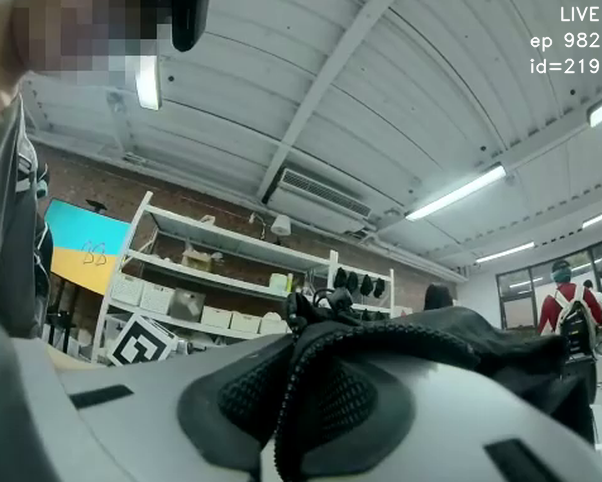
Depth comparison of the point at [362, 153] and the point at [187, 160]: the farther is the point at [187, 160].
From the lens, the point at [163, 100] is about 1.45 m away.
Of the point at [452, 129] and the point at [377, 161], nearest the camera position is the point at [452, 129].
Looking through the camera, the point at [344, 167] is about 2.17 m away.
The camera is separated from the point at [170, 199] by 2.20 m.
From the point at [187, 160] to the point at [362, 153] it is 2.28 m.
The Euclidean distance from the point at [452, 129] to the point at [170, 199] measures 3.32 m.
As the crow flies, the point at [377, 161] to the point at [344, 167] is 0.39 m.
